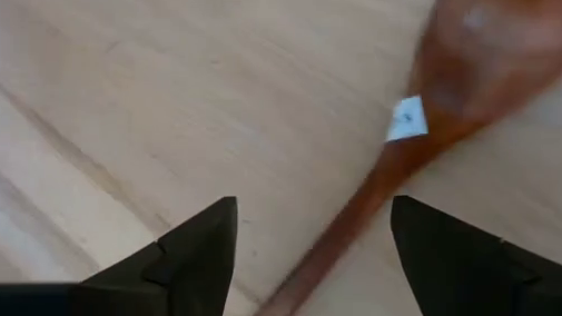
Looking at this photo, what's the depth of the spot at [266, 2]? Tell me briefly.
Answer: In camera coordinates, the spot at [266, 2] has a depth of 5.5 inches.
Looking at this photo, what's the depth of the spot at [556, 186]? Tell me briefly.
Answer: In camera coordinates, the spot at [556, 186] has a depth of 4.5 inches.
Looking at this photo, what's the depth of the spot at [125, 33]? Tell me briefly.
Answer: In camera coordinates, the spot at [125, 33] has a depth of 6.7 inches.
Looking at this photo, what's the depth of the spot at [219, 118]? Tell me briefly.
Answer: In camera coordinates, the spot at [219, 118] has a depth of 6.1 inches.
Looking at this photo, what's the depth of the spot at [368, 33]? Tell me briefly.
Answer: In camera coordinates, the spot at [368, 33] has a depth of 5.0 inches.
Looking at this photo, what's the depth of the spot at [79, 138]? Tell me briefly.
Answer: In camera coordinates, the spot at [79, 138] has a depth of 7.5 inches.
Please compute the straight-line distance between the spot at [266, 2] and the spot at [219, 118]. Tell me briefly.
Answer: The 3D distance between the spot at [266, 2] and the spot at [219, 118] comes to 2.0 inches.
Between the spot at [368, 33] and the spot at [101, 130], how far is it? Tell me briefly.
Answer: Going straight from the spot at [101, 130] to the spot at [368, 33] covers 5.4 inches.
